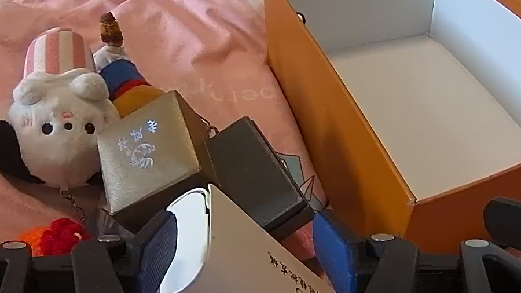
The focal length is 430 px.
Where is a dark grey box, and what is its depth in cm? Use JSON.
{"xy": [260, 176], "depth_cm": 24.9}
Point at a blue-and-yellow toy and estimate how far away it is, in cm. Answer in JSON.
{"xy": [127, 84], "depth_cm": 33.5}
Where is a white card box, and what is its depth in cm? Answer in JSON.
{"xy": [255, 269], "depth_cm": 19.7}
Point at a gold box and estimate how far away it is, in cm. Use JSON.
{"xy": [150, 159], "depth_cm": 22.5}
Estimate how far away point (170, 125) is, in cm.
23.3
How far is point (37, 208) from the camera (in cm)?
25.5
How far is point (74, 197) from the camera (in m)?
0.27
